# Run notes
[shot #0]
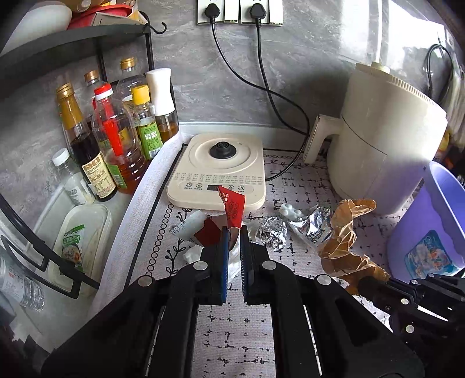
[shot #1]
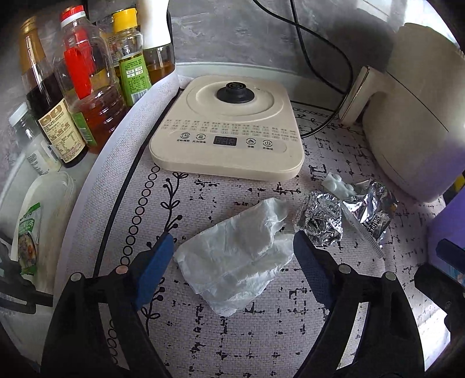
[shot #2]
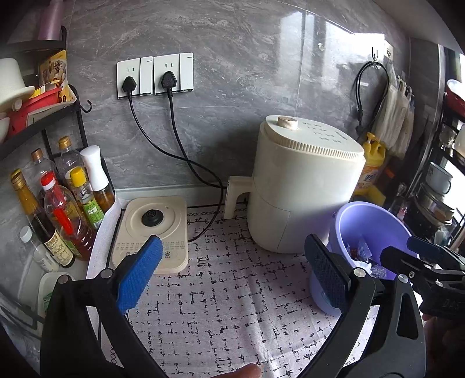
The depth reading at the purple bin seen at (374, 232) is 275 millimetres.
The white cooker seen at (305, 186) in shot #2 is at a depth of 263 millimetres.
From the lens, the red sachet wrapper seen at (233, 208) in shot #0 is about 127 millimetres away.
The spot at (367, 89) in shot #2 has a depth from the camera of 396 millimetres.
